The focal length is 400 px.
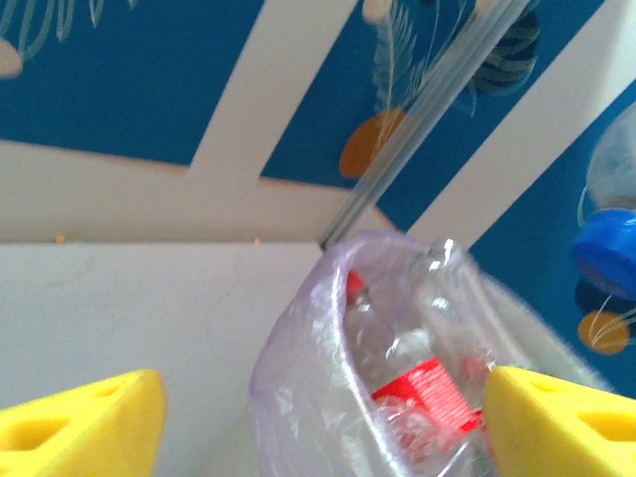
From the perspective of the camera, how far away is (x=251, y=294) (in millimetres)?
639

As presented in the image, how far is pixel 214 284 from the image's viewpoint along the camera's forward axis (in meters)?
0.61

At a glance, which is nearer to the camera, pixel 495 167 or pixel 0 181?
pixel 0 181

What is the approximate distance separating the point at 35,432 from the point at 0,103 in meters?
0.44

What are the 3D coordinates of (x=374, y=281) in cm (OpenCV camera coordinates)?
(4.3, 3.3, 30.8)

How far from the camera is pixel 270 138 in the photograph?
618 millimetres

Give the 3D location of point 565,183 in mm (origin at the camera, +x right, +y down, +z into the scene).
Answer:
(388, -87, 625)

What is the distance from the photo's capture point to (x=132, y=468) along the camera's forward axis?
8.0 cm

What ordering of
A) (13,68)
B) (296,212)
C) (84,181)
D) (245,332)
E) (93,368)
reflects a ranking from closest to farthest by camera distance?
(13,68) → (93,368) → (84,181) → (245,332) → (296,212)

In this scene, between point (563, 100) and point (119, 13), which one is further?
point (563, 100)

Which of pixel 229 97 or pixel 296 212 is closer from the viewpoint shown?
pixel 229 97

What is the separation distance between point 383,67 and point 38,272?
56.4cm

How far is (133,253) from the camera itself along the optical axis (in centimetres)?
57.0

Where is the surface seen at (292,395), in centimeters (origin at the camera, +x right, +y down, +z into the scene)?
(-1.2, 7.6, 19.5)

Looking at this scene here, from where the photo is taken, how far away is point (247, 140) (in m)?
0.60

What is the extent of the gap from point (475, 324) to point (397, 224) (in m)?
0.52

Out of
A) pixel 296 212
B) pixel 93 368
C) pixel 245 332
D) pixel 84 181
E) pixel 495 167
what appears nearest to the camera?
pixel 93 368

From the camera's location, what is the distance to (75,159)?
47.0 centimetres

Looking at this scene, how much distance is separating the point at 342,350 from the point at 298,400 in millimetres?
33

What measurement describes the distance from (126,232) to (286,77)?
0.33 m

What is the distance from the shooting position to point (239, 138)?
585 millimetres

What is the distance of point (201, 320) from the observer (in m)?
0.55

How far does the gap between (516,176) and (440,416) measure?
0.55 m
